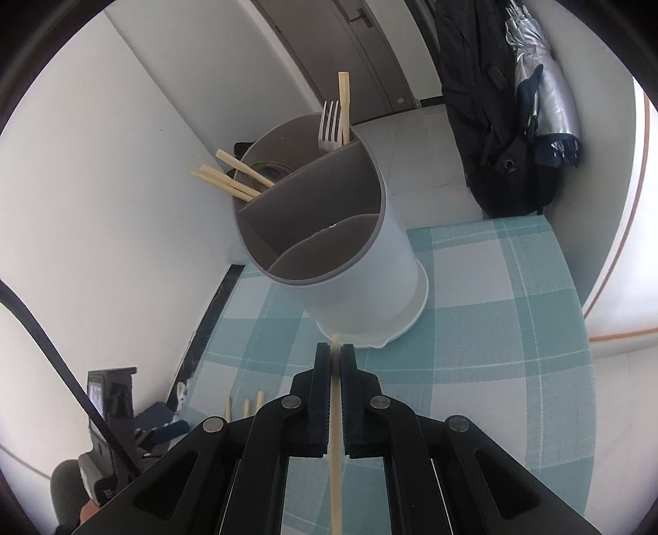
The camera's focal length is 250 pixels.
Estimate how far pixel [245, 260] lies from pixel [479, 95] in the physical scene. I need it in millimeters. Roughly is fine.
1131 millimeters
Say the depth of pixel [479, 95]. I need it in millimeters. Roughly is fine.
I'd say 222 millimeters.
Which is closer: pixel [167, 234], pixel [266, 131]?
That would be pixel [167, 234].
distance from camera to pixel [239, 406], in millimeters? Roughly is fine.
Around 237 millimeters.
Quick check: how far is pixel [339, 285] from pixel [239, 406], in millimeters? Roughly is fine.
Best guess: 190 millimeters.
Which is more close to camera, pixel [346, 89] or pixel [245, 260]?
I'd say pixel [346, 89].
